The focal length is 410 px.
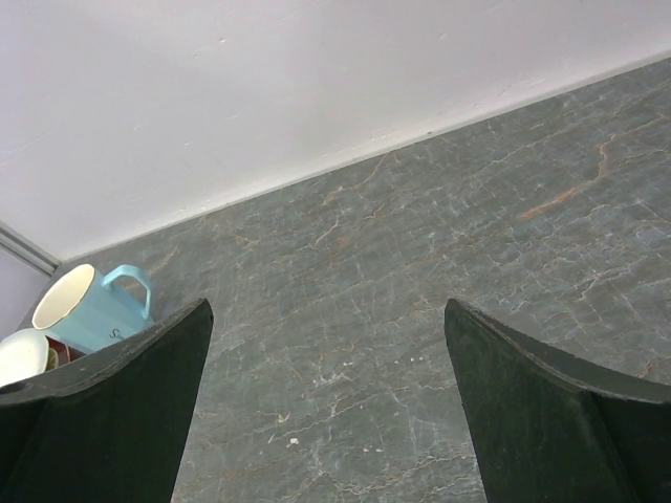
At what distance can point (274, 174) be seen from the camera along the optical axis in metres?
0.614

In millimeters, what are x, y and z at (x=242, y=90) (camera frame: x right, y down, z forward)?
(-116, -207, 524)

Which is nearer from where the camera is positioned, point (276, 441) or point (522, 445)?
point (522, 445)

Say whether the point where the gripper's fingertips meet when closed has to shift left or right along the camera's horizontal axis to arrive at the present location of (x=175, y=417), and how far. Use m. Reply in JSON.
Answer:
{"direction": "left", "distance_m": 0.042}

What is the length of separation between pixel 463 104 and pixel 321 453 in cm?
42.4

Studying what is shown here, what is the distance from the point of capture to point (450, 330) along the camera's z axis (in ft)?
0.469

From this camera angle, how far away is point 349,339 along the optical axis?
14.64 inches

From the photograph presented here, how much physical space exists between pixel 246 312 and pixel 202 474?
16.5 cm

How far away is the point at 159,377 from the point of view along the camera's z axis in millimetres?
104

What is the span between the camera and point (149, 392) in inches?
3.87

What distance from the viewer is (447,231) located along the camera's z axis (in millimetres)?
400

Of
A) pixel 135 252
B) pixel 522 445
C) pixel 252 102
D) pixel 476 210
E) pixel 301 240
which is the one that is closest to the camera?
pixel 522 445

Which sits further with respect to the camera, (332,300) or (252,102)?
(252,102)

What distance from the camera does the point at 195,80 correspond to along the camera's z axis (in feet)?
1.705

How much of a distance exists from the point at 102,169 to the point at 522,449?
0.712 metres

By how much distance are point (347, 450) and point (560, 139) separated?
355 mm

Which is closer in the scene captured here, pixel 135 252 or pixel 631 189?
pixel 631 189

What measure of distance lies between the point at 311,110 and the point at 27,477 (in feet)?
1.713

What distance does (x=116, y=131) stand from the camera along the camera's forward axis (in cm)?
58.9

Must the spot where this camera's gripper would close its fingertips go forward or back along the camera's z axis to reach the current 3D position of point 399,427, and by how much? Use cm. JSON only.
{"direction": "forward", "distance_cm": 15.3}

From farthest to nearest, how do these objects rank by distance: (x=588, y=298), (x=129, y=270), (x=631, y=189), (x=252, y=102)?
(x=252, y=102), (x=129, y=270), (x=631, y=189), (x=588, y=298)

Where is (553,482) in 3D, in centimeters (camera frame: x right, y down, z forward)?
(4.2, 4.4, 7.8)

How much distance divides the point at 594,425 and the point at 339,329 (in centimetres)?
32.4

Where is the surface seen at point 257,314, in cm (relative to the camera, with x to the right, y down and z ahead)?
(-8.3, 6.8, 44.8)

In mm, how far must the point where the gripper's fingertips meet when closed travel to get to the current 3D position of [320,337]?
247

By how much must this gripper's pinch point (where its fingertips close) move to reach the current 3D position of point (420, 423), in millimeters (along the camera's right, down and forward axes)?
(65, 104, 147)

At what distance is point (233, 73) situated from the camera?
1.668 feet
